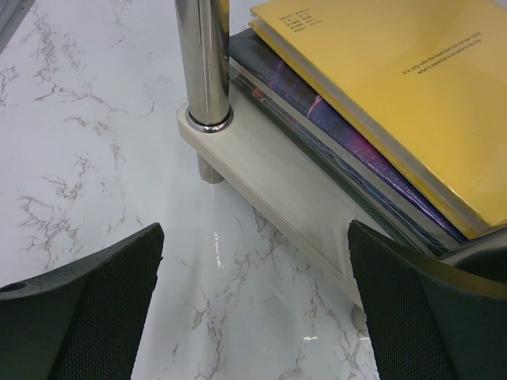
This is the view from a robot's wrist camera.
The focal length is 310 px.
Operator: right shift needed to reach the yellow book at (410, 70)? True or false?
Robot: true
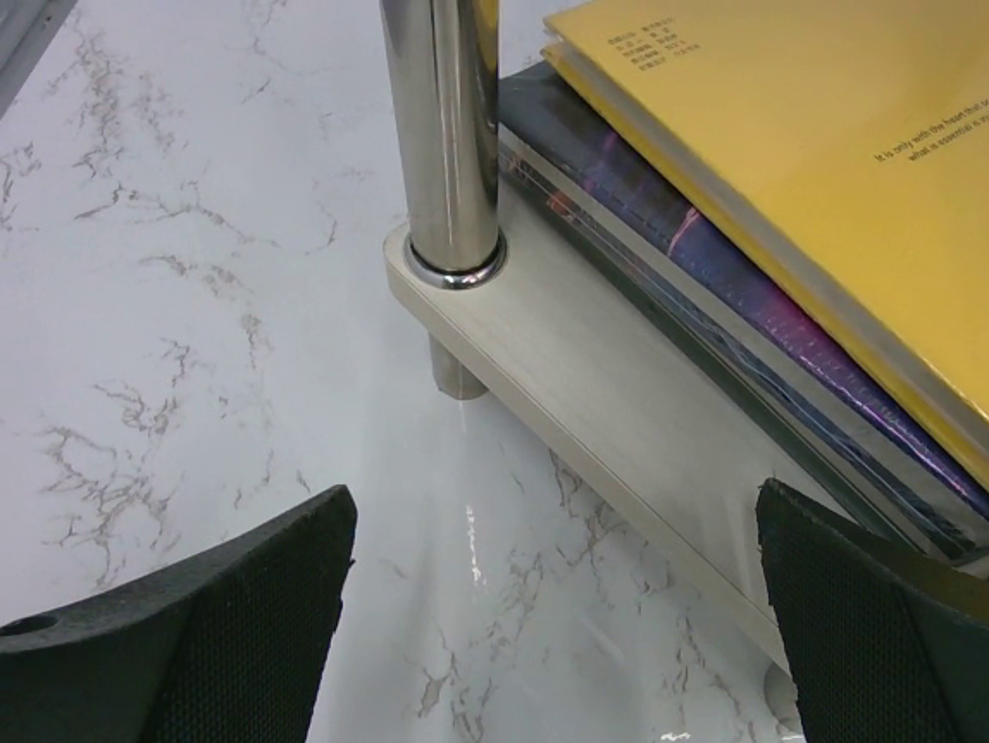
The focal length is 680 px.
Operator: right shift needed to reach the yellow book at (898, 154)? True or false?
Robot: true
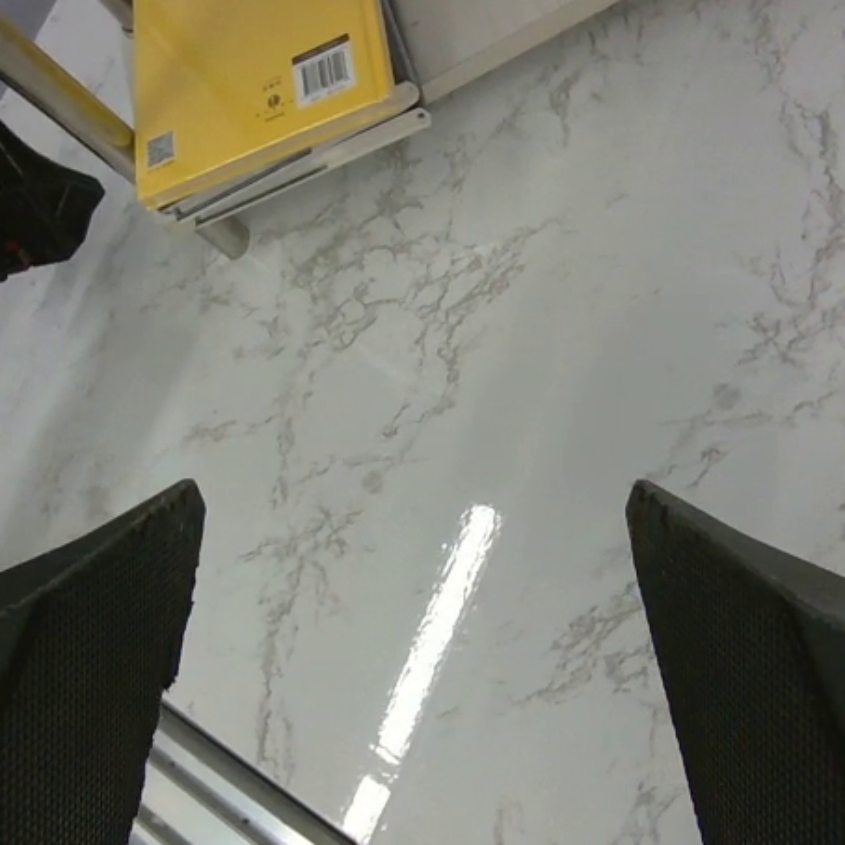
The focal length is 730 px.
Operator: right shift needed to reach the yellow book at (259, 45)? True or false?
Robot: false
